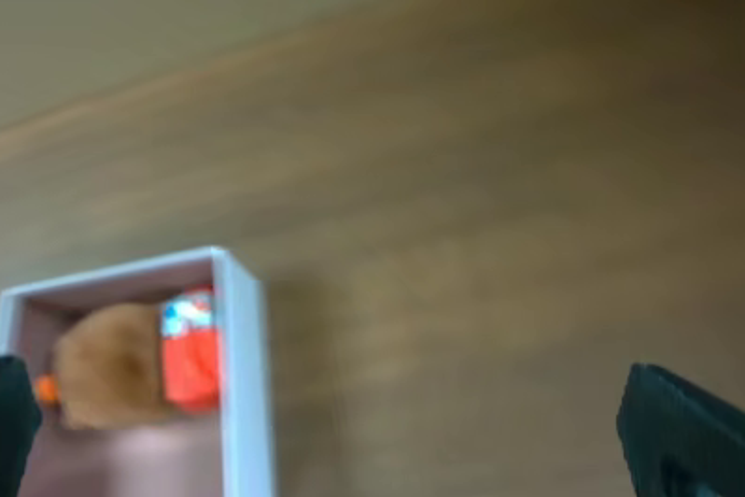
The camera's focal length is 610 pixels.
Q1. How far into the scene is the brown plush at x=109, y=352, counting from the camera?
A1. around 45.4 centimeters

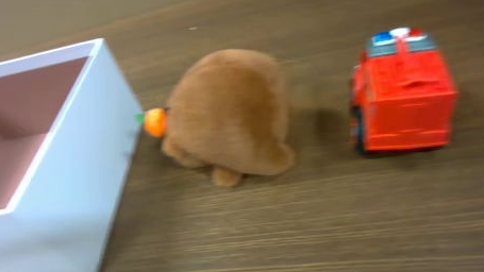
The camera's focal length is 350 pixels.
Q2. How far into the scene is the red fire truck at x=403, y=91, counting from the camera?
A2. around 21.0 centimeters

